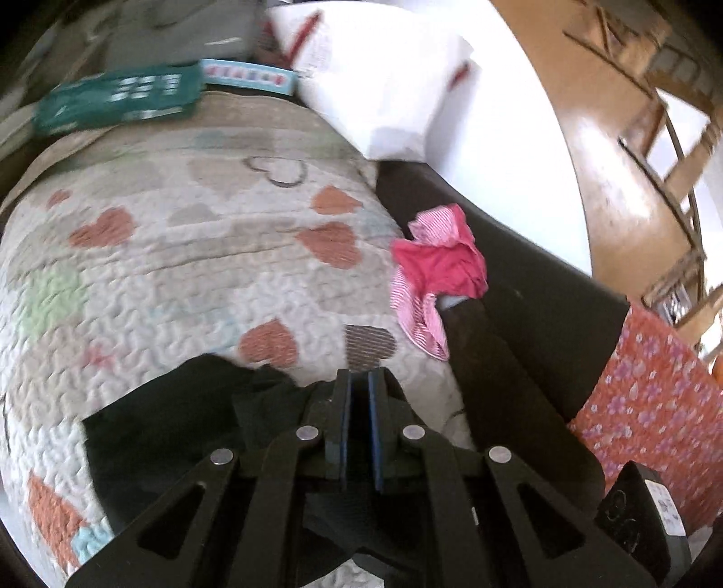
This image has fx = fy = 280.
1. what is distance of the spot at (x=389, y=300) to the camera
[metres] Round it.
~0.39 metres
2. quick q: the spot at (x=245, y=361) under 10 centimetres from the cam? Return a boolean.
false
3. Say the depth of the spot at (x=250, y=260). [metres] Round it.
~0.32 metres
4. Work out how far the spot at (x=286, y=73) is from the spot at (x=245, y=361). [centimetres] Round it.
~55 centimetres
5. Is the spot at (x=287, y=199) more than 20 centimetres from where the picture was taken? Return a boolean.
true
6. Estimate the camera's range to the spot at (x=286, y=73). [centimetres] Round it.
~40 centimetres
